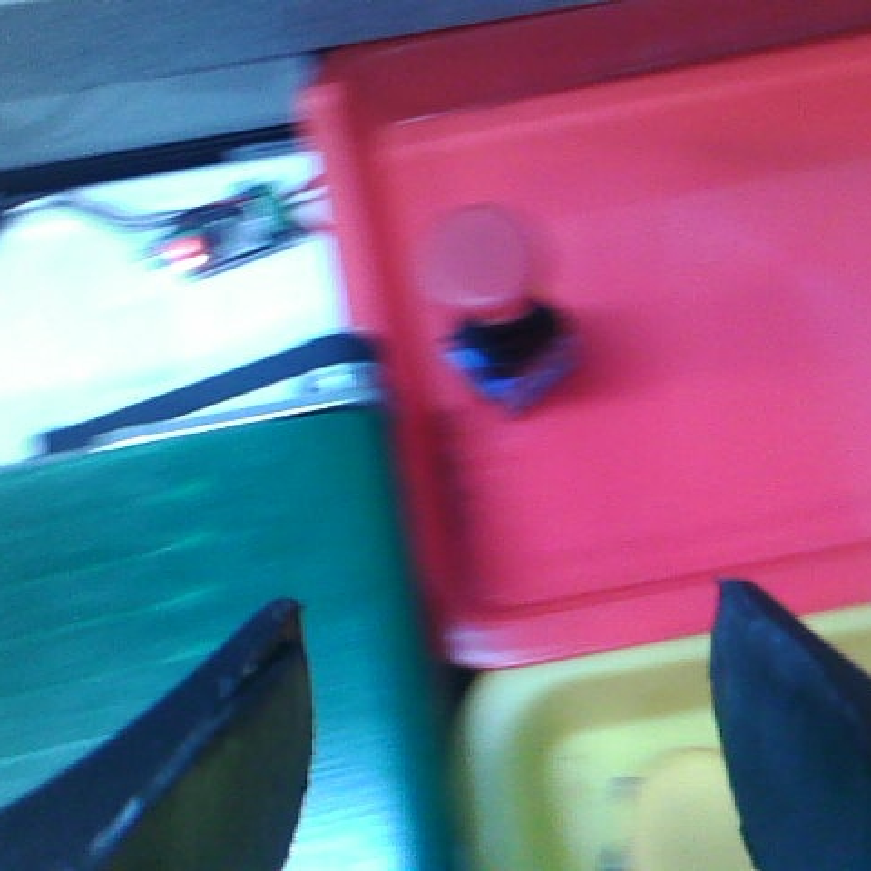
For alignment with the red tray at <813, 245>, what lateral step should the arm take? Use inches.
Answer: 4.5in right
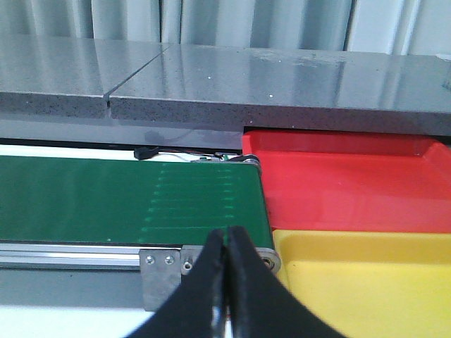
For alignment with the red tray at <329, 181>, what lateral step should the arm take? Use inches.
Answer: 5.9in right
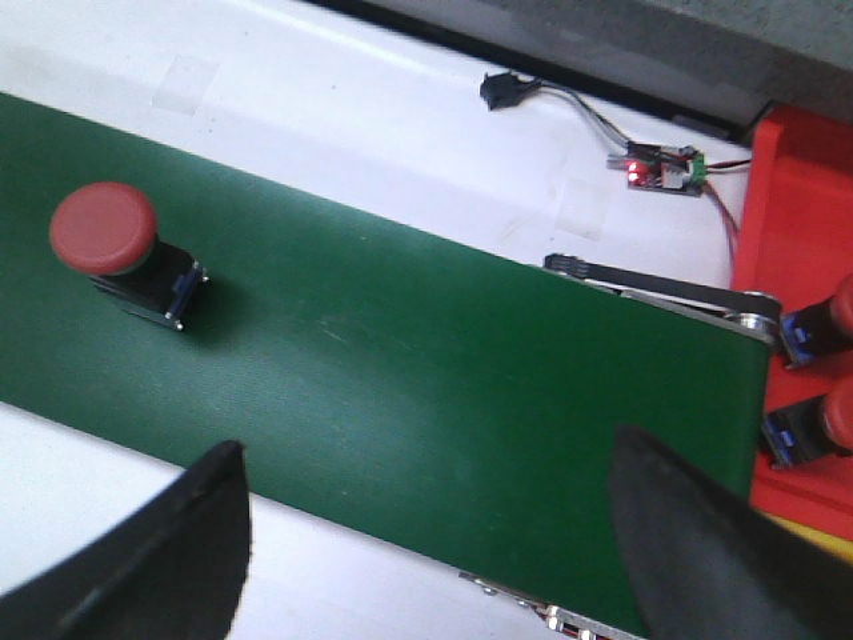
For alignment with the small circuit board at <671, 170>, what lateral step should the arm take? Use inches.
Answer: 6.1in right
